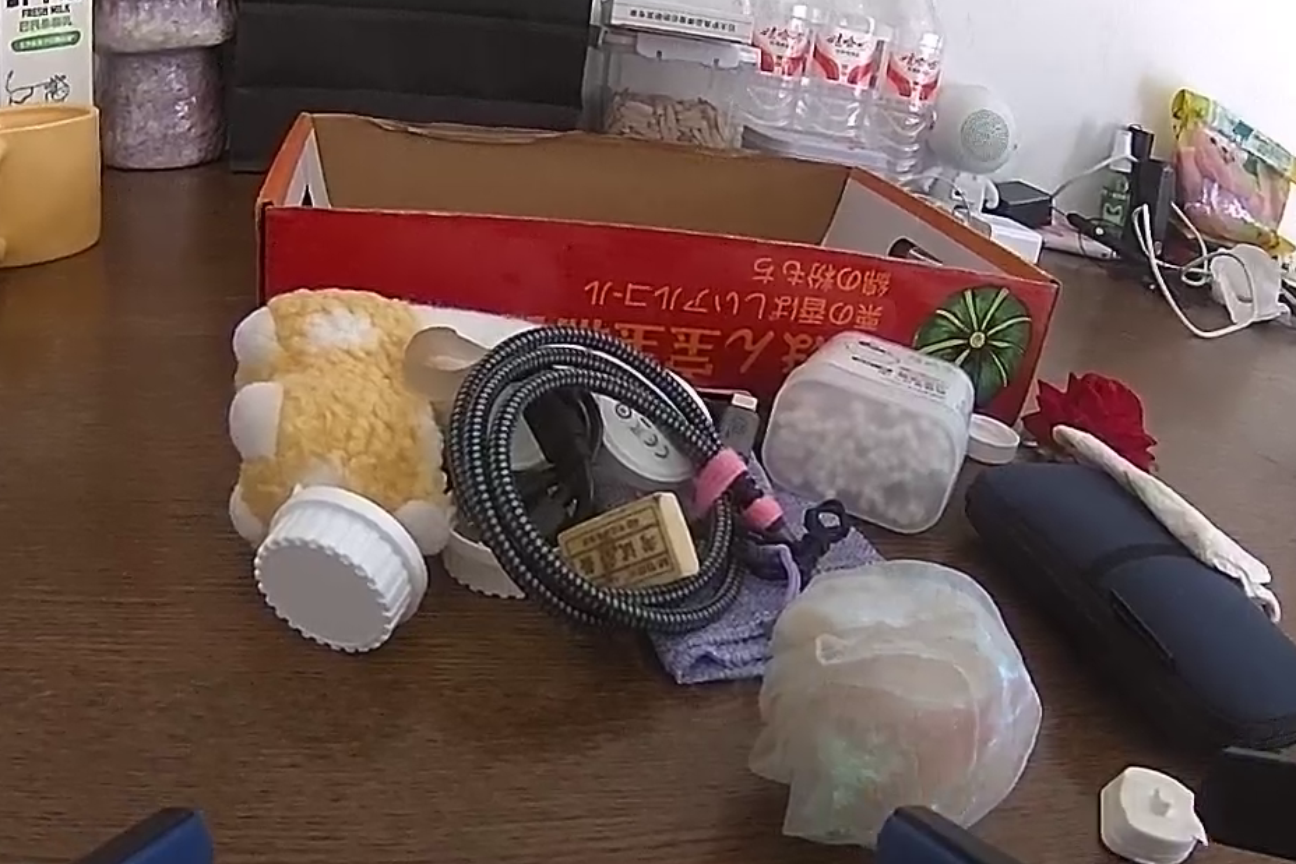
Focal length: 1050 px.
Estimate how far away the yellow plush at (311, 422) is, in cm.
27.5
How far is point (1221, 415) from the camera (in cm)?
52.6
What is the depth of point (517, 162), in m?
0.557
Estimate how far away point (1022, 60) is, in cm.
82.4
